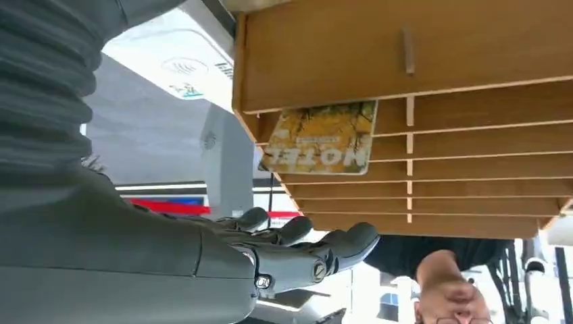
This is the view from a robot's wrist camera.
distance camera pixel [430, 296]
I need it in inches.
27 in.
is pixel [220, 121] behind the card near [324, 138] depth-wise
Yes.
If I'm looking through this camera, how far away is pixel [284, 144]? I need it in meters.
0.15 m.
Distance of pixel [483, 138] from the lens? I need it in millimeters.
164 mm.
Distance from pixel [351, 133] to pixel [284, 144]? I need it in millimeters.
33 mm.
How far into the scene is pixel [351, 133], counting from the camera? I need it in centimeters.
13 cm.
